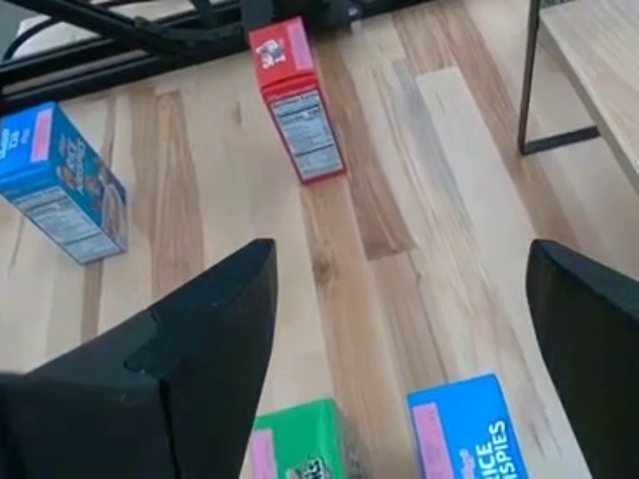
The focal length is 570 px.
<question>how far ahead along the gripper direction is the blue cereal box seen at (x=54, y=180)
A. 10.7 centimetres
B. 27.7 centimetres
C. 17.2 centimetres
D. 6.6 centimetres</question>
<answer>B</answer>
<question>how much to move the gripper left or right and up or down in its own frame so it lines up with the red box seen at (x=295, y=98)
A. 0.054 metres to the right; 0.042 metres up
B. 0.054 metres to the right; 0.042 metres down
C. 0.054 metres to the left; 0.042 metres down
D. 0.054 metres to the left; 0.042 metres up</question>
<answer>C</answer>
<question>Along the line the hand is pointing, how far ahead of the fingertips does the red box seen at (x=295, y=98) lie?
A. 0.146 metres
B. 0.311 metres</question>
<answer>B</answer>
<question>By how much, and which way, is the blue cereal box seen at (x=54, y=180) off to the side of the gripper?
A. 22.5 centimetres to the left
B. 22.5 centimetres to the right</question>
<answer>A</answer>
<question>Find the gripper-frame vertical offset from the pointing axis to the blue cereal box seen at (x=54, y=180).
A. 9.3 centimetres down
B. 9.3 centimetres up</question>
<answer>A</answer>
